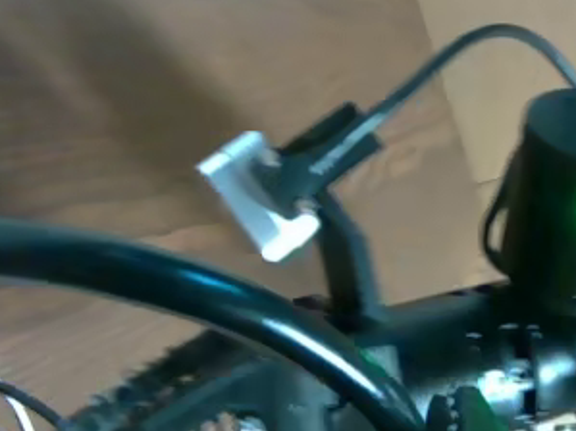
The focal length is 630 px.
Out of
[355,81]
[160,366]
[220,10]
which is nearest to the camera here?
[160,366]

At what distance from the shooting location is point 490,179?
0.933 m

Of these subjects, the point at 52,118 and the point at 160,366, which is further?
the point at 52,118

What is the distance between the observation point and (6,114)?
1.200 feet

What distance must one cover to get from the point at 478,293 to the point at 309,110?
1.329ft

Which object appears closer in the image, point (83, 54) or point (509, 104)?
point (83, 54)

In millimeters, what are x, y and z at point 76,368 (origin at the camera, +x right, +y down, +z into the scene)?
(-108, 80, 360)

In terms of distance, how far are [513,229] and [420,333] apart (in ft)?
0.154

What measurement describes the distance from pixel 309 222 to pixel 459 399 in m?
0.124

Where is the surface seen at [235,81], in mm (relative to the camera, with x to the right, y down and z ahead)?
(-40, -109, 528)

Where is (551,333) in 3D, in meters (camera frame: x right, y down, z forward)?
(0.093, 0.042, 0.209)

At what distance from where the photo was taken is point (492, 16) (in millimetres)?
872

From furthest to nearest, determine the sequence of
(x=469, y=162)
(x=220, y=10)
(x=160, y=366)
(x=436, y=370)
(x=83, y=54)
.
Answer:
(x=469, y=162), (x=220, y=10), (x=83, y=54), (x=160, y=366), (x=436, y=370)

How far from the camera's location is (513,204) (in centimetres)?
19.7

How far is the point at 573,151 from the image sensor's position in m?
0.169

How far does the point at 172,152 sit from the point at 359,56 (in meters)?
0.343

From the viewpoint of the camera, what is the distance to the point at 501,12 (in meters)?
0.863

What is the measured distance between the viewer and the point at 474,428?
7.5 cm

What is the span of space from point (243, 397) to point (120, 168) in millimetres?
272

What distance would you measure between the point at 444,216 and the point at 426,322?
62.1 cm

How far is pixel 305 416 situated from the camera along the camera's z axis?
0.551ft

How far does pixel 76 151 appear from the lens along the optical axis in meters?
0.392

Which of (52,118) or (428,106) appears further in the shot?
(428,106)
